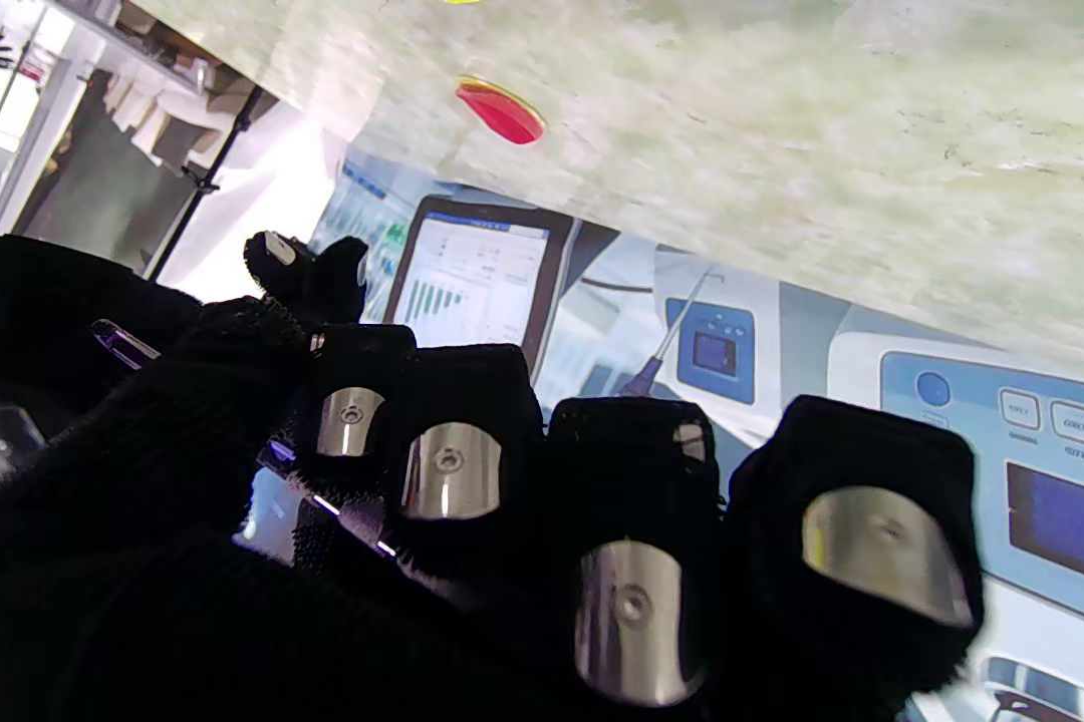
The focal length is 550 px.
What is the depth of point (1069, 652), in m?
0.391
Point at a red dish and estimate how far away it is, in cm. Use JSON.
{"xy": [499, 110], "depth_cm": 45.7}
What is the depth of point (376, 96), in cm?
61.1
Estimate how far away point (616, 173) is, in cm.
48.7
